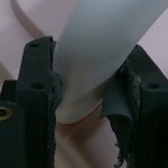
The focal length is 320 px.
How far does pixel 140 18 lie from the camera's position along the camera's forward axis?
8.0 cm

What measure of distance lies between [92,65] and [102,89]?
0.48 inches

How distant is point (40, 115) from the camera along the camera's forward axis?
0.079m

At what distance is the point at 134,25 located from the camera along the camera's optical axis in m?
0.081

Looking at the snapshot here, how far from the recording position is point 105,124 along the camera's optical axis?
12.7 centimetres

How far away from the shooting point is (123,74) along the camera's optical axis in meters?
0.097

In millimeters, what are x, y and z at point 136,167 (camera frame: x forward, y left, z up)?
(88, -13, -22)

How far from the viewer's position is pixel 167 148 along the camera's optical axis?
84 millimetres

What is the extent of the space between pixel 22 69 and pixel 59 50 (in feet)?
0.039

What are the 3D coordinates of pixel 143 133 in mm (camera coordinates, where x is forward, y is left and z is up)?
(85, -15, -12)

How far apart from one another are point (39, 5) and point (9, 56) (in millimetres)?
31

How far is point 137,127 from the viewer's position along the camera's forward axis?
0.278 ft

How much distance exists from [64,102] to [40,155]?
0.076 ft

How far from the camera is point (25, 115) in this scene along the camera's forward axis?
0.258 ft

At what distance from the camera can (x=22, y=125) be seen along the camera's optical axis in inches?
2.70

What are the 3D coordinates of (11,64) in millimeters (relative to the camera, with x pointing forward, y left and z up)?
(148, 34, 9)
